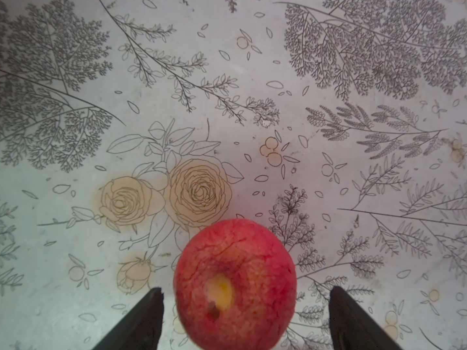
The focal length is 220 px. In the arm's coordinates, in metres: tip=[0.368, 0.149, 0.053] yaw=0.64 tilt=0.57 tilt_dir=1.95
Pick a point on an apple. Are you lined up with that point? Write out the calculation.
Apple: pixel (234, 282)
Where the gripper would land: (244, 300)
Gap right in the image ≈ -0.006 m
Gap up in the image ≈ 0.013 m
Image right, in the arm's axes = (cos(yaw), sin(yaw)) = (cos(0.64), sin(0.64)) = (0.802, 0.597)
Image up, in the arm's axes = (-sin(yaw), cos(yaw)) = (-0.597, 0.802)
Move = gap right * image right + gap up * image up = -0.006 * (0.802, 0.597) + 0.013 * (-0.597, 0.802) = (-0.013, 0.007) m
New position = tip + move = (0.368, 0.149) + (-0.013, 0.007) = (0.355, 0.156) m
Length of the move = sqrt((-0.013)^2 + 0.007^2) = 0.015 m
Lined up (within 0.02 m)? 0.015 < 0.02, so yes
